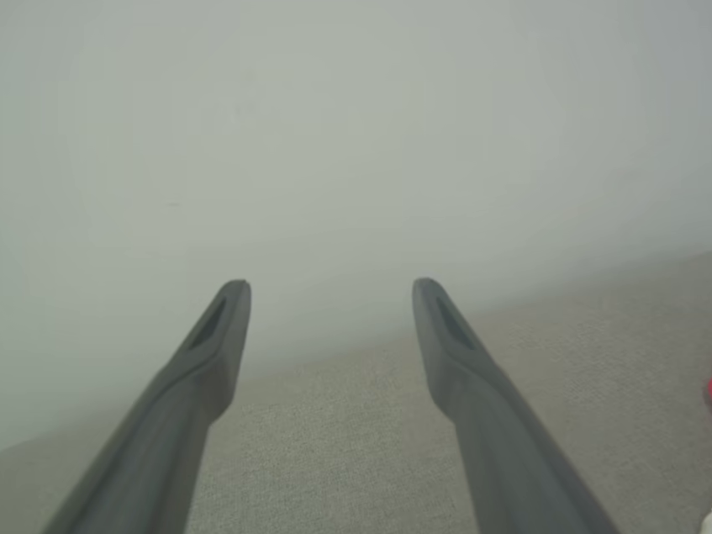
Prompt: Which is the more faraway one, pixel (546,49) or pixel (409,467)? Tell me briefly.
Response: Of pixel (546,49) and pixel (409,467), the one sitting further away is pixel (546,49).

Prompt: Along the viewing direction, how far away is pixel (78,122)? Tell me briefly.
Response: Along the camera's viewing axis, pixel (78,122) is 0.430 m out.

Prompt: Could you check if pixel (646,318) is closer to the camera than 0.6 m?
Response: yes

